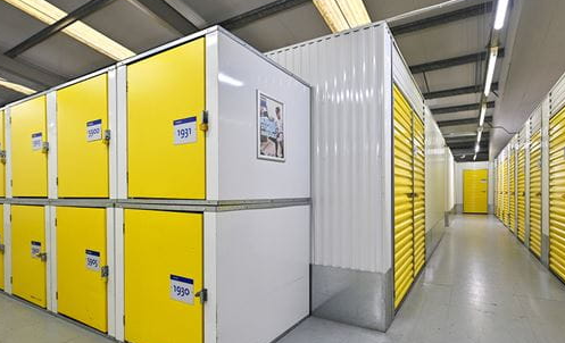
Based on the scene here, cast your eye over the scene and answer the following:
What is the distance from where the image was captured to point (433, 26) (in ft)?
16.4

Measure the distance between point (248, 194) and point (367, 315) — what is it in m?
1.67

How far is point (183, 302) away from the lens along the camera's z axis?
6.70 ft

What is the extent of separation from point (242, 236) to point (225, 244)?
6.9 inches

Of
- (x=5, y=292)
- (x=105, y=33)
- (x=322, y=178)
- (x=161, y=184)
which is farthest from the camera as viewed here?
(x=105, y=33)

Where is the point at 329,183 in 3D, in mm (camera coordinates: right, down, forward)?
(492, 128, 2845)

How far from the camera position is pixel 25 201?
353cm

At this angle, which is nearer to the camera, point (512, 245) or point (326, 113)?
point (326, 113)

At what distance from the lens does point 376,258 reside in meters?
2.54

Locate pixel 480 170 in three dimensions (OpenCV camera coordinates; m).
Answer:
(10.63, -0.02, 14.11)

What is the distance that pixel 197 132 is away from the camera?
2.04 metres

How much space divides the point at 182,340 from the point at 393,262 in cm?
203

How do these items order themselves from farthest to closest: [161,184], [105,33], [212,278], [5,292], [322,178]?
[105,33], [5,292], [322,178], [161,184], [212,278]

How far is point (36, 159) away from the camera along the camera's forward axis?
3430 millimetres

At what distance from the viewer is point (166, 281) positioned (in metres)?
2.15

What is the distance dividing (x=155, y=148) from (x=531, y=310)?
4195 millimetres

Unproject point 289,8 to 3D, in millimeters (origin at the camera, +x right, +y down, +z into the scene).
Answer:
(130, -2554, 4501)

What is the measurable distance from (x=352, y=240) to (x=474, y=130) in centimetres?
1253

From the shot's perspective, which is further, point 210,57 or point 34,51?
point 34,51

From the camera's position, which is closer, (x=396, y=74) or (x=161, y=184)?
(x=161, y=184)

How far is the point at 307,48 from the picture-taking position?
120 inches

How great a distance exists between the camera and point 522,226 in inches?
246

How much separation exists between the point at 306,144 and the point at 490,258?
480 cm
